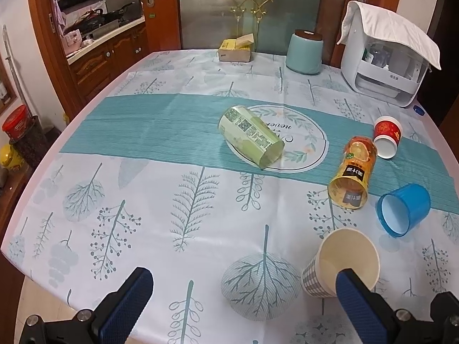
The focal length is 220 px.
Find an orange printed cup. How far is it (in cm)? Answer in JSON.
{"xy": [353, 174], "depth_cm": 29.6}
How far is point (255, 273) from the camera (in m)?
0.28
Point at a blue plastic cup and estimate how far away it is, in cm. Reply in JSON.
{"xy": [404, 209], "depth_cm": 27.9}
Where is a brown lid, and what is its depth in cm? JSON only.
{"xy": [309, 35], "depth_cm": 51.0}
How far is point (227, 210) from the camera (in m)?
0.32
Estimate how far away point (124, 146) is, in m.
0.39
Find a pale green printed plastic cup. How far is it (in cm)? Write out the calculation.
Location: (251, 137)
Edge pixels: (236, 150), (264, 122)
Apparent span = √((264 - 236)² + (150 - 122)²) = 40 px
Actual span ≈ 6.6 cm
Depth = focal length × actual span / apparent span = 220 × 6.6 / 40 = 36.3 cm
